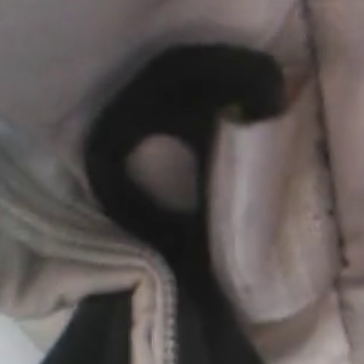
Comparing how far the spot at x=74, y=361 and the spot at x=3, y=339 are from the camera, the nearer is the spot at x=74, y=361.
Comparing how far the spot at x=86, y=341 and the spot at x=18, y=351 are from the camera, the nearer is the spot at x=86, y=341.
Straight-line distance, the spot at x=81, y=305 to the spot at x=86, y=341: 11 millimetres.
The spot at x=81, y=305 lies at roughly 105 millimetres from the camera.
